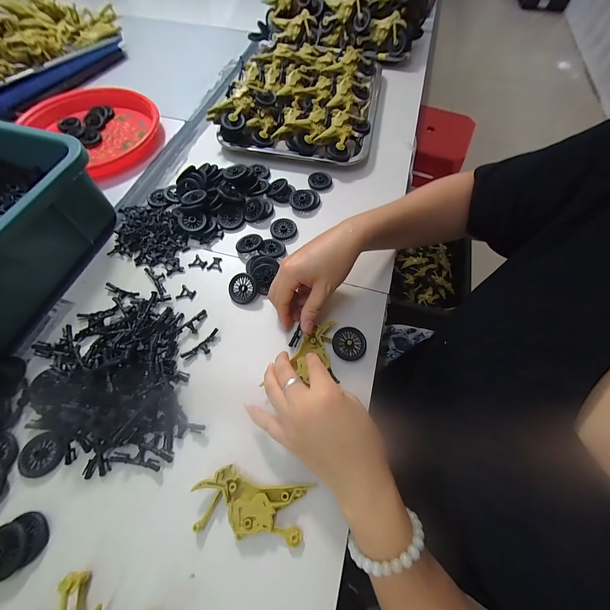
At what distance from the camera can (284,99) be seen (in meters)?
0.493

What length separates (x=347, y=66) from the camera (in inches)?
21.27

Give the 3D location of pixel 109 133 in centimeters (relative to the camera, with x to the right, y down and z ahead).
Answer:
(-36.4, -31.9, 48.9)

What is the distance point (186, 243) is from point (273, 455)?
29.6 centimetres

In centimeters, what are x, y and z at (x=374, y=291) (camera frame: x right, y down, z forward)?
(9.1, -1.8, 34.4)

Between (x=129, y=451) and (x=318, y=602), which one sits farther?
(x=129, y=451)

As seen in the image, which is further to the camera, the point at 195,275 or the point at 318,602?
the point at 195,275

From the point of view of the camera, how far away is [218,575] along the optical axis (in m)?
0.218

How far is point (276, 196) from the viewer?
1.343ft

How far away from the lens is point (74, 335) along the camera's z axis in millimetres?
308

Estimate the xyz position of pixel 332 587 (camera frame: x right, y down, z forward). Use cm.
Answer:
(2.3, 22.8, 21.3)

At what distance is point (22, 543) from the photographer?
0.726 feet

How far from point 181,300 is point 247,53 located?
27.87 inches

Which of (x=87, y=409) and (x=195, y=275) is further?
(x=195, y=275)

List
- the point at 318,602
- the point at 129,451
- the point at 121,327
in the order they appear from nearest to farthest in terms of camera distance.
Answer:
the point at 318,602
the point at 129,451
the point at 121,327

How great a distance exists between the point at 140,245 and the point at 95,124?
329 millimetres

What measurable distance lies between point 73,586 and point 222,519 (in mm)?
112

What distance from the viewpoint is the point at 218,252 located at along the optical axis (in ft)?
1.204

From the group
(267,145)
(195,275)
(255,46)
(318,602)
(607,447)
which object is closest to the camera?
(607,447)

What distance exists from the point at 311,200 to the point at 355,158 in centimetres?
11.1

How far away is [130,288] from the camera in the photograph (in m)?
0.337

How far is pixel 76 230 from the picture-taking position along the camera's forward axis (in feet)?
1.114

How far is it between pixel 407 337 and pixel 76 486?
493mm
